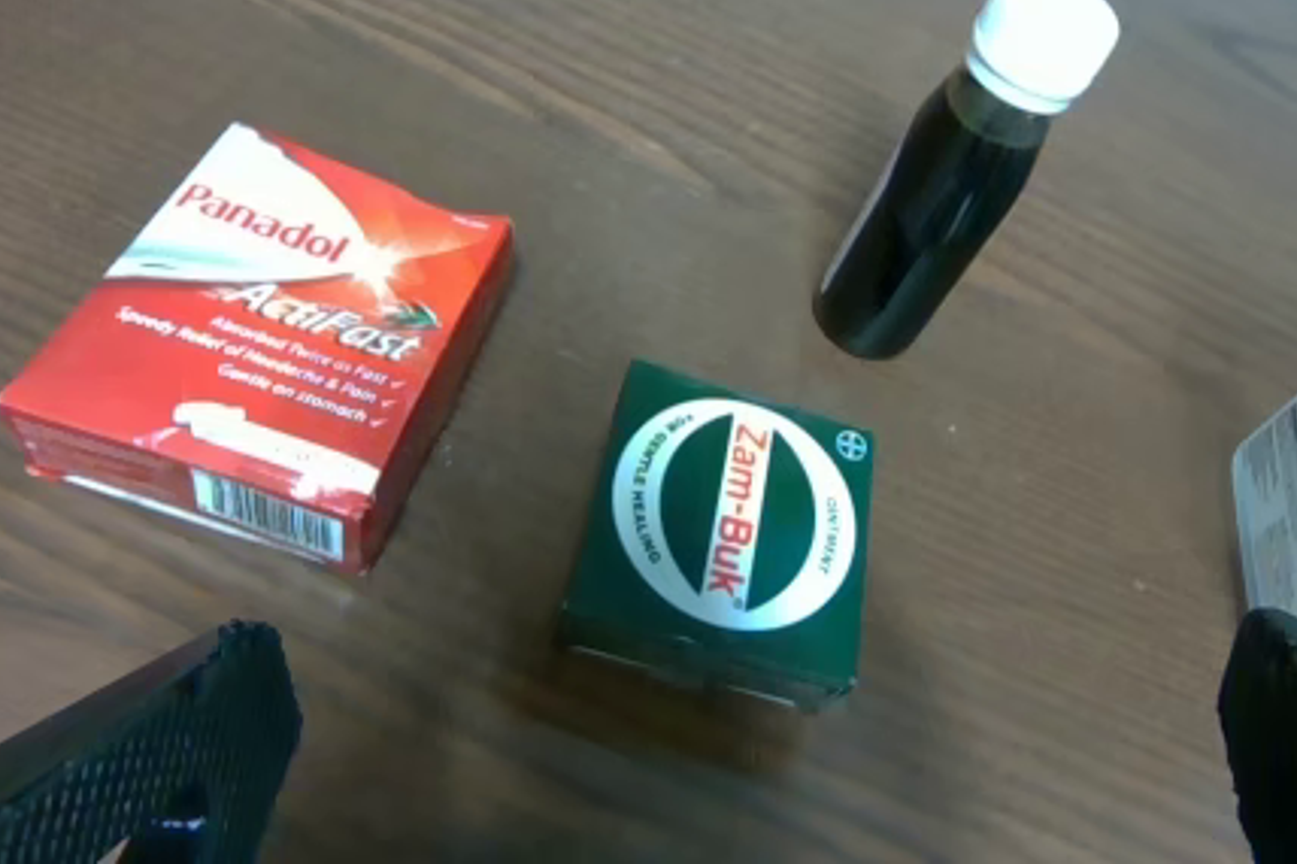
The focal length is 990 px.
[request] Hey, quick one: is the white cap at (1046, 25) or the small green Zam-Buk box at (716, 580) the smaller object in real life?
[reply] The white cap
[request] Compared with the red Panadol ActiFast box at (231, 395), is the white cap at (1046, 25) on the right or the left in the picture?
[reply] Right
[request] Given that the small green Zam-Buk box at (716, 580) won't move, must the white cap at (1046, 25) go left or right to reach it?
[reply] Left
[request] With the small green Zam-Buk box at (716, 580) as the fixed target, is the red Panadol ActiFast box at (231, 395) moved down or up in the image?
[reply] Down
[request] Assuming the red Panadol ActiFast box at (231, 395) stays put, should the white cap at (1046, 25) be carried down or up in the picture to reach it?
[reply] Down
